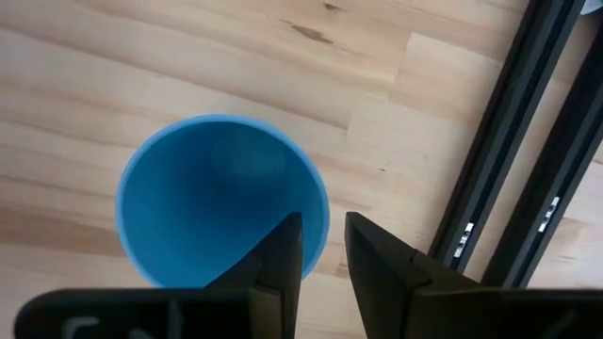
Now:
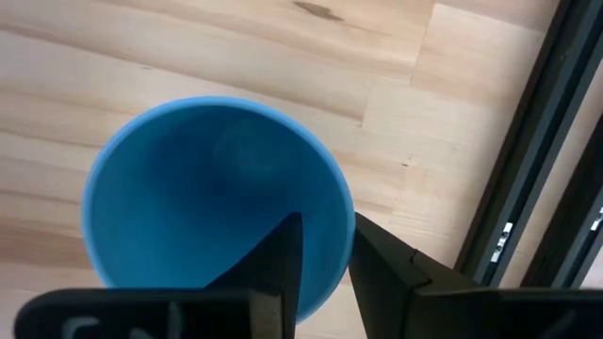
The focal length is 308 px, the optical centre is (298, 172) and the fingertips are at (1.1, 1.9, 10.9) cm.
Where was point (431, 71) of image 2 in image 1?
[407, 89]
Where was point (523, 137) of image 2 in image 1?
[483, 150]
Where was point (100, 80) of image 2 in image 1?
[117, 85]
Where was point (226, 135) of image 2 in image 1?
[224, 143]
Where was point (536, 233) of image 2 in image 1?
[494, 233]
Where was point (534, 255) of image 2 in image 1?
[494, 252]
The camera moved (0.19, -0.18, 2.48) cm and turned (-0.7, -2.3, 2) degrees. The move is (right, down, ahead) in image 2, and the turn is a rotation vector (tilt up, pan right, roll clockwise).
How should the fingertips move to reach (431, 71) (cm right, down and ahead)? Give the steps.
Match in image 1: (407, 89)
Lens distortion: small
Without the rotation = (407, 89) rotated by (0.7, 2.3, -2) degrees = (418, 80)
Shift in x = 418 - 431 = -13 px
Pixels from centre = 418 - 298 = 120 px
Depth = (focal length × move right - pixels from centre × move ahead) / shift = (308 × 0.19 - 120 × 2.48) / (-13) = (58.52 - 297.6) / (-13) = -239.08 / (-13) = 18.4 cm
Right of the camera = (x - centre x) × depth / focal length = (431 - 298) × 18.4 / 308 = 7.9 cm
Down from the camera = (y - centre y) × depth / focal length = (71 - 172) × 18.4 / 308 = -6.0 cm
From the fingertips = (right, down, depth) - fingertips = (7.9, -6.0, 18.4) - (1.1, 1.9, 10.9) = (6.8, -7.9, 7.5) cm
Between the fingers? no
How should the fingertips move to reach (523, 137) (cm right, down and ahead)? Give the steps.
Match in image 1: (483, 150)
Lens distortion: small
Without the rotation = (483, 150) rotated by (0.7, 2.3, -2) degrees = (499, 139)
Shift in x = 499 - 523 = -24 px
Pixels from centre = 499 - 298 = 201 px
Depth = (focal length × move right - pixels from centre × move ahead) / shift = (308 × 0.19 - 201 × 2.48) / (-24) = (58.52 - 498.48) / (-24) = -439.96 / (-24) = 18.3 cm
Right of the camera = (x - centre x) × depth / focal length = (523 - 298) × 18.3 / 308 = 13.4 cm
Down from the camera = (y - centre y) × depth / focal length = (137 - 172) × 18.3 / 308 = -2.1 cm
From the fingertips = (right, down, depth) - fingertips = (13.4, -2.1, 18.3) - (1.1, 1.9, 10.9) = (12.3, -4.0, 7.4) cm
Between the fingers? no
